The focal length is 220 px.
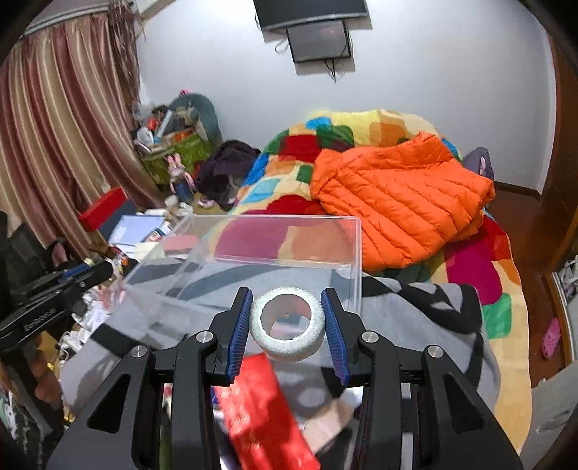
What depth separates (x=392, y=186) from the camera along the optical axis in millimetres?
444

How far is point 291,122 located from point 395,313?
1677 mm

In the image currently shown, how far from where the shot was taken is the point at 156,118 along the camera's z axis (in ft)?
5.098

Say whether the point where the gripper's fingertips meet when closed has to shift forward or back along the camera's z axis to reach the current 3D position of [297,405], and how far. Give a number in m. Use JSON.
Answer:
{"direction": "forward", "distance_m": 0.033}

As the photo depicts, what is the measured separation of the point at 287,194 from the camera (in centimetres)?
62.5

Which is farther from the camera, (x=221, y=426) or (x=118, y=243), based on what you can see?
(x=118, y=243)

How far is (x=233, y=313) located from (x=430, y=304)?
218 mm

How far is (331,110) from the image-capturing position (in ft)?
4.644

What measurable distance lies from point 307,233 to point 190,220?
185mm

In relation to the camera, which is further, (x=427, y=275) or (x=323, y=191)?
(x=323, y=191)

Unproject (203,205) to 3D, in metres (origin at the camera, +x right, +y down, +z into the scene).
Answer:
(-0.396, -0.170, 1.047)

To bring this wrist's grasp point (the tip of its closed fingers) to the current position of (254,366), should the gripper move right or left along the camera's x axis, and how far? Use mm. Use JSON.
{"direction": "left", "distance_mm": 28}

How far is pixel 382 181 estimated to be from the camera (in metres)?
0.464

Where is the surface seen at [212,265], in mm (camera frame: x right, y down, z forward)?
(-114, 41, 342)

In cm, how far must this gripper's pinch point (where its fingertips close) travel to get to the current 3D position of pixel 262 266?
20.0

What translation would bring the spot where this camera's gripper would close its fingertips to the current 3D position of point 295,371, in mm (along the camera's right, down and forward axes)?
(10, 93, 62)

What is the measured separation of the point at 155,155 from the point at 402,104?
1.959 metres

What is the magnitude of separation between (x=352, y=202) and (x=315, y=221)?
9.37 inches

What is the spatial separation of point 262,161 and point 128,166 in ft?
4.642

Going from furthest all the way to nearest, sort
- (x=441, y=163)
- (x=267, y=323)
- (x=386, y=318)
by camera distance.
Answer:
1. (x=441, y=163)
2. (x=386, y=318)
3. (x=267, y=323)

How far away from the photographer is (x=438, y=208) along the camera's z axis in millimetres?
364

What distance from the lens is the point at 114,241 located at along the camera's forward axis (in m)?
0.759

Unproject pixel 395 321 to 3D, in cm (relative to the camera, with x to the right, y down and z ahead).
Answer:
(12.0, 8.8, 20.8)

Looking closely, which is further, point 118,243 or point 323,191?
point 118,243

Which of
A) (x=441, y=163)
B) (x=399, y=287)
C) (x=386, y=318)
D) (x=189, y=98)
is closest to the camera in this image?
(x=386, y=318)

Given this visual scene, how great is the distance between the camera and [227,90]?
1.474 m

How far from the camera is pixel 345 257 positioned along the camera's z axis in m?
0.294
